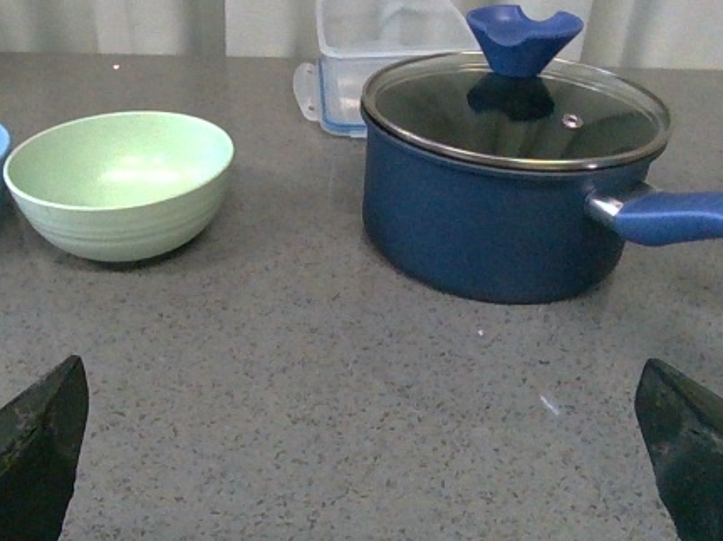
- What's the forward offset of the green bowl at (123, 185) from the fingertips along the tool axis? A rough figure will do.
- ~33 centimeters
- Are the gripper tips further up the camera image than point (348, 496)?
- yes
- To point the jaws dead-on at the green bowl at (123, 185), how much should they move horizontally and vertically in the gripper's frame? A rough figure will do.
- 13 centimeters to the left, then 14 centimeters down
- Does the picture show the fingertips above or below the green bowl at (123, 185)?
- below
